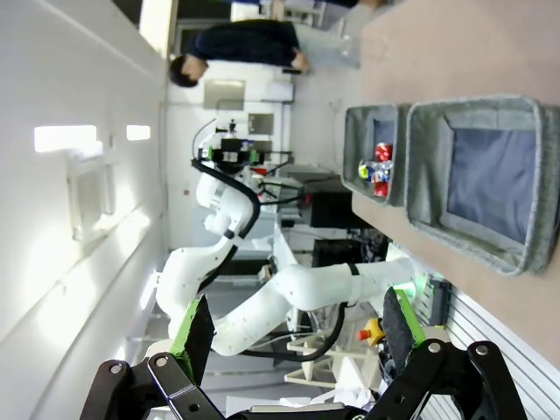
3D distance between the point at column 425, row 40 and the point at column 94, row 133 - 3.01 m
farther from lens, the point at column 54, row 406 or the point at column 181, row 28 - the point at column 181, row 28
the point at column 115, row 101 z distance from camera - 3.14 m
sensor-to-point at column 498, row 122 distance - 0.39 m
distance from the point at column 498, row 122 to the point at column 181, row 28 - 6.35 m
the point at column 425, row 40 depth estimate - 0.57 m
